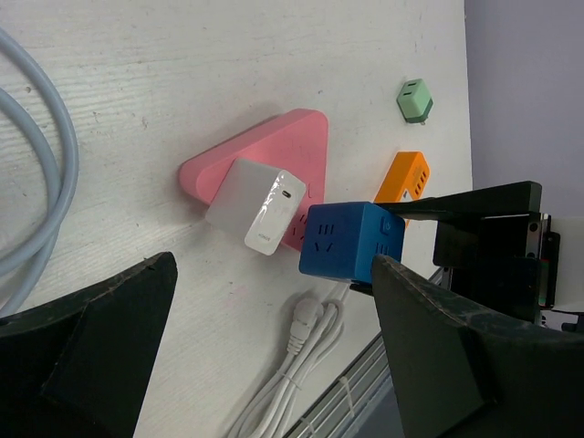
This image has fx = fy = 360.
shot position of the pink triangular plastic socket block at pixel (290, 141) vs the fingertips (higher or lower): higher
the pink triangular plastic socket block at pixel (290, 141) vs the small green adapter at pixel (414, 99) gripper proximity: the pink triangular plastic socket block
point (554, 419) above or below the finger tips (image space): below
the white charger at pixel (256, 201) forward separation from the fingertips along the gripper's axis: 8 centimeters
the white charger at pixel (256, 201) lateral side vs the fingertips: left
